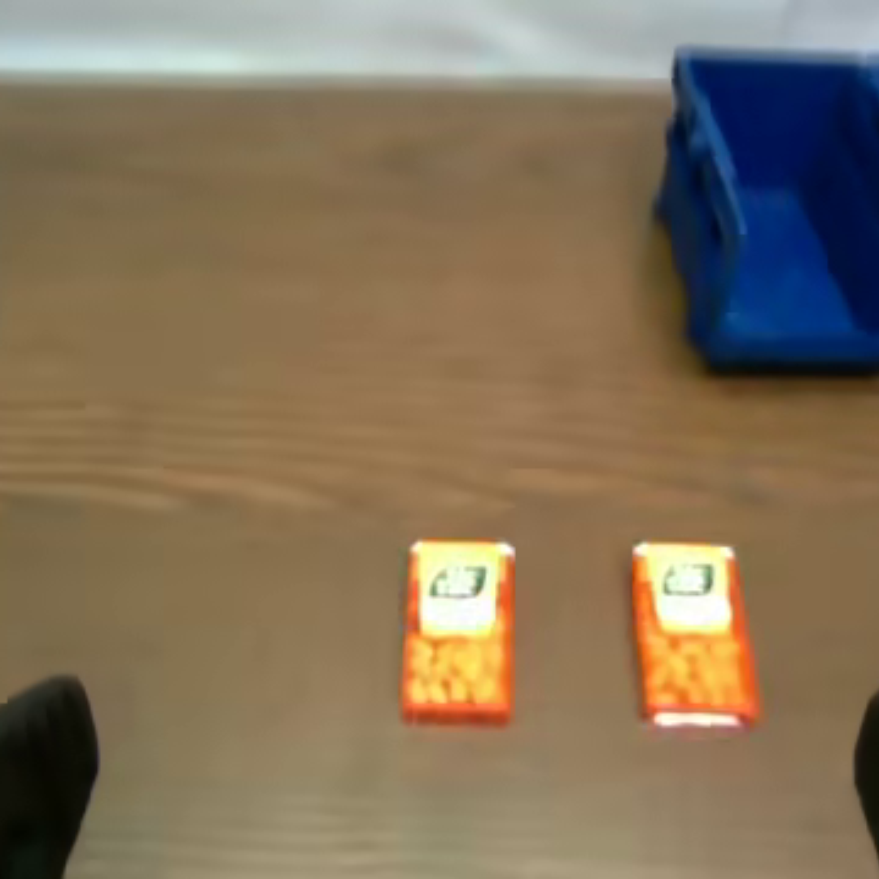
**how long is the orange box seen at (689, 621)
I need it in centimeters. A rough figure will do. Digits only.**
6

**In the real world, how wide is the orange box seen at (689, 621) (centimeters)? A rough figure will do. Digits only.**
4

**Checking: how far is the orange box seen at (689, 621) from my camera right now (centimeters)? A rough figure will do. Digits only.**
28

